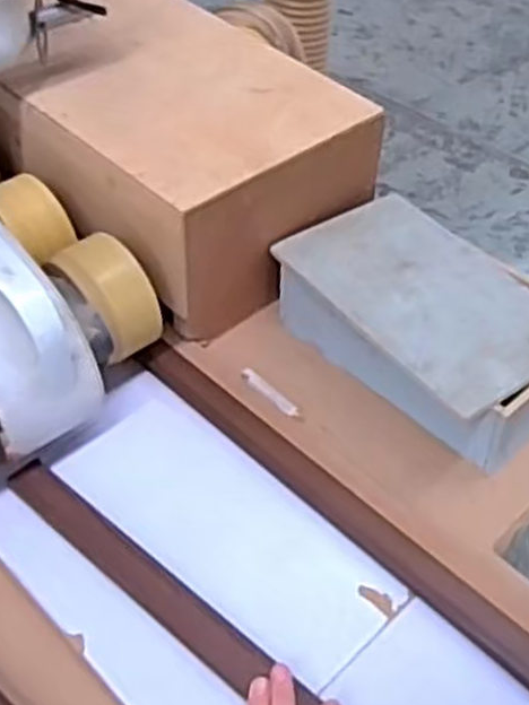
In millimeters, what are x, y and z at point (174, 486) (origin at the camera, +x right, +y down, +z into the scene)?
(-76, 114, 795)

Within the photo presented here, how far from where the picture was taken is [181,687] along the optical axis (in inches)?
26.54

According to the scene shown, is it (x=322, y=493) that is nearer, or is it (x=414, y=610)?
(x=414, y=610)

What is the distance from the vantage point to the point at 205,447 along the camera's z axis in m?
0.83

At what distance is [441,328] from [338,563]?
0.23 metres

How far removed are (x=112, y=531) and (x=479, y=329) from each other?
1.213ft

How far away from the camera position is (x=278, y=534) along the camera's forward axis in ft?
2.50

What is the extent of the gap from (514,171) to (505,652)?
7.346 feet

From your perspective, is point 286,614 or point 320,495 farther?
point 320,495

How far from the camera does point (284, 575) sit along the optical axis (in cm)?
73.4

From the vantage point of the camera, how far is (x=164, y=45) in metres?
1.00

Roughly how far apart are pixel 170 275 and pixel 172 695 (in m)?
0.36

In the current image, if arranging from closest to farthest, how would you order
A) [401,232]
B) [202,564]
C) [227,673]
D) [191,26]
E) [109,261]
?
[227,673] → [202,564] → [109,261] → [401,232] → [191,26]

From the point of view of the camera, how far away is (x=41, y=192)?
2.991ft

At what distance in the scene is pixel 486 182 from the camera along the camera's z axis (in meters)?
2.62

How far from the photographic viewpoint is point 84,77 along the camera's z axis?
94.6 centimetres

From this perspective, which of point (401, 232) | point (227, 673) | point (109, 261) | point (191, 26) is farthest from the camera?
point (191, 26)

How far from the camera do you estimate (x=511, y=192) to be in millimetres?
2598

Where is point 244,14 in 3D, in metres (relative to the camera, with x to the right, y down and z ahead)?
(-0.025, -0.431, 1.103)

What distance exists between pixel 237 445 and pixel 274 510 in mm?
79

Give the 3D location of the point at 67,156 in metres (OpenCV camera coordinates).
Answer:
(-0.192, -0.195, 0.882)

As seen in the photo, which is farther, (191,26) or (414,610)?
(191,26)

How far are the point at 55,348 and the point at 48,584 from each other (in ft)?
0.61
